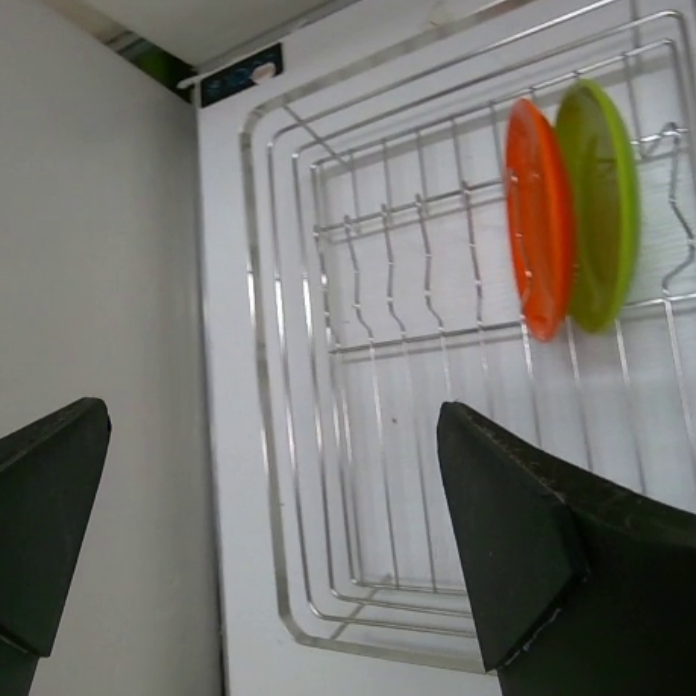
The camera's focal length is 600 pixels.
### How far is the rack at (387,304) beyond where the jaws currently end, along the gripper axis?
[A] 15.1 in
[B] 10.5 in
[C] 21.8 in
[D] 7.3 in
[B]

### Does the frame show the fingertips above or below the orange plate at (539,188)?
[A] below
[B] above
[A]

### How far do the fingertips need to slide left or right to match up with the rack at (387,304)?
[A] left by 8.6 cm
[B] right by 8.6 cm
[B]

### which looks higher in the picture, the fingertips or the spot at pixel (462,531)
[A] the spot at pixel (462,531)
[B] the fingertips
[B]

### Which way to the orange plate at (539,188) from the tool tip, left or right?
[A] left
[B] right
[B]

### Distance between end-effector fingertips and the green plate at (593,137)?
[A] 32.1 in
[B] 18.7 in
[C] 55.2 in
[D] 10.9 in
[D]

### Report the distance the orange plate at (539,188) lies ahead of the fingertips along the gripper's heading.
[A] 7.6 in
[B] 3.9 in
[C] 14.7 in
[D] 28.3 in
[A]

